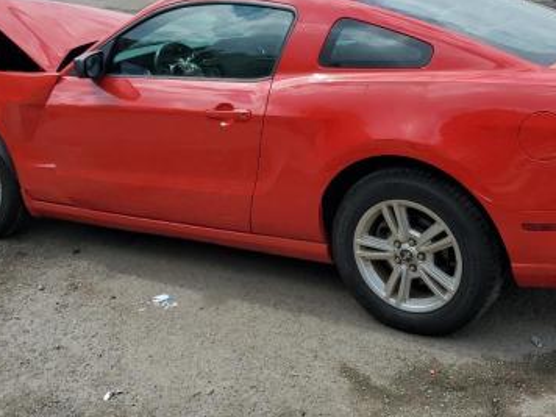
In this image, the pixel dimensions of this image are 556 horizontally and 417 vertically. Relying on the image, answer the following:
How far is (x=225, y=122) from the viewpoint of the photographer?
160 inches

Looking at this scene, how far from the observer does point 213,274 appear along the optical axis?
4.68 metres

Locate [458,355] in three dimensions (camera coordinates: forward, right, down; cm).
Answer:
(360, 76, 62)

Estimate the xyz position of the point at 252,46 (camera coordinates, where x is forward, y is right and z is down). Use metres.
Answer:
(4.10, -0.13, -0.79)

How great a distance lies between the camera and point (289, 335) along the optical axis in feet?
12.9

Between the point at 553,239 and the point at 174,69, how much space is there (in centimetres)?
214

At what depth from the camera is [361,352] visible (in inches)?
146

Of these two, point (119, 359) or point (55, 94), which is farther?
point (55, 94)

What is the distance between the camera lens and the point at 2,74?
5.05 m

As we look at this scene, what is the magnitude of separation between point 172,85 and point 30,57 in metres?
1.14

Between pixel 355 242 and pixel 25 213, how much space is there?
8.10 feet

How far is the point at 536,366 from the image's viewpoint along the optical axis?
3.47 m

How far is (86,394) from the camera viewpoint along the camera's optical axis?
3.60 m

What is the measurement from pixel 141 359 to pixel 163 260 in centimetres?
115

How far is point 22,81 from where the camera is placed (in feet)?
16.1

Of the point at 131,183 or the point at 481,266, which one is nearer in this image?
the point at 481,266

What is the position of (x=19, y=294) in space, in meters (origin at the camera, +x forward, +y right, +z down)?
(4.66, -1.37, 0.45)

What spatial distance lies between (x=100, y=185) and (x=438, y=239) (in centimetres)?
199

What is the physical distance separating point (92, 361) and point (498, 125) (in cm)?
203

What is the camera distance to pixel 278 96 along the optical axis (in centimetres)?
390

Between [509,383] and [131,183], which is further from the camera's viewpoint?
[131,183]
